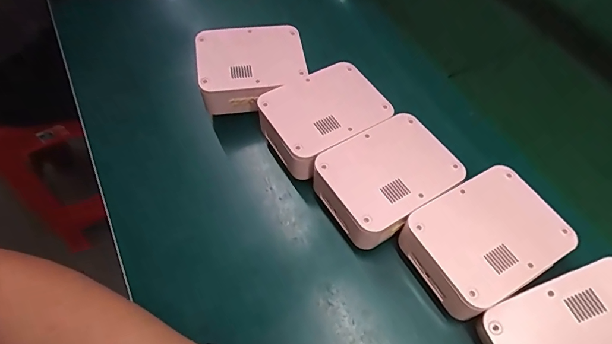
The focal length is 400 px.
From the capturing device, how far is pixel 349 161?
0.396m

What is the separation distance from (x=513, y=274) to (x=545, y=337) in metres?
0.050

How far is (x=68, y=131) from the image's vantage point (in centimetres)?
86.2

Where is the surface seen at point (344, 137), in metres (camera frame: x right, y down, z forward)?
(0.040, -0.036, 0.414)

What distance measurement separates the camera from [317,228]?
1.389 feet

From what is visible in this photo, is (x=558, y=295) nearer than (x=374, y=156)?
Yes

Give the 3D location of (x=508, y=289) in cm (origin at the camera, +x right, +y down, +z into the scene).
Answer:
(16.5, 9.6, 32.5)

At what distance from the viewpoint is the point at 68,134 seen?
2.857 feet

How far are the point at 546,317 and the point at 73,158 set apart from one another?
1.361m

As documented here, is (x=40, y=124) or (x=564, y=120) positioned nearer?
(x=564, y=120)

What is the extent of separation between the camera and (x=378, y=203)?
0.370 meters

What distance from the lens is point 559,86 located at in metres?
0.478

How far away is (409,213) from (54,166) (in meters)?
1.250

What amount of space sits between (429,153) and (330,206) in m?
0.113

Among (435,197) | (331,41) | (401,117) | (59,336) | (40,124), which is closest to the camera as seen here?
(59,336)

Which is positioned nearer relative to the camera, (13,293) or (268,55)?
(13,293)

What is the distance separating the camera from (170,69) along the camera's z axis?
1.067 meters

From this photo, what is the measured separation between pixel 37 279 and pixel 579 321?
0.435 meters

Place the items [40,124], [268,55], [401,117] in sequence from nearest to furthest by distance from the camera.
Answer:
1. [401,117]
2. [268,55]
3. [40,124]

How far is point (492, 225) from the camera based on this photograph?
0.354 m

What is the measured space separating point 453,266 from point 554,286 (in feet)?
0.268

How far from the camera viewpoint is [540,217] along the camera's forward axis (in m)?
0.361

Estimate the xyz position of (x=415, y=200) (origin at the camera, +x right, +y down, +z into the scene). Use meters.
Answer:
(0.102, 0.027, 0.373)
